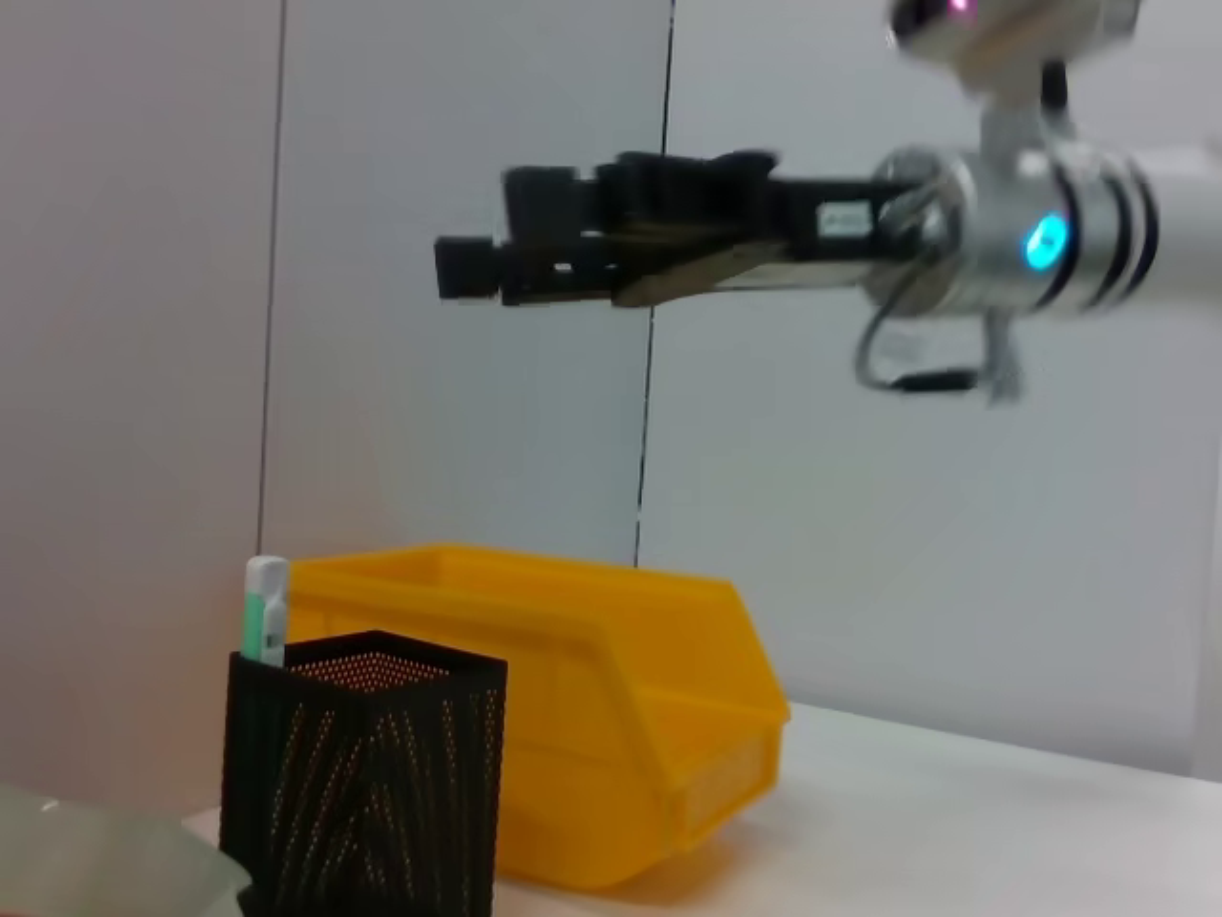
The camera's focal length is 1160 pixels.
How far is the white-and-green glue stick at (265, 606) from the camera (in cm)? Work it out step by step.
Physical span ≈ 3.7 cm
Edges: (261, 661), (269, 556)
Span in the image = √((269 - 261)² + (661 - 556)²) = 105 px
Depth = focal length · physical span / span in the image = 1160 · 3.7 / 105 = 40.9 cm
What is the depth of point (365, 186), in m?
0.622
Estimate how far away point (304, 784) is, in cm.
38.8
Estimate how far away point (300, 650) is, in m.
0.438
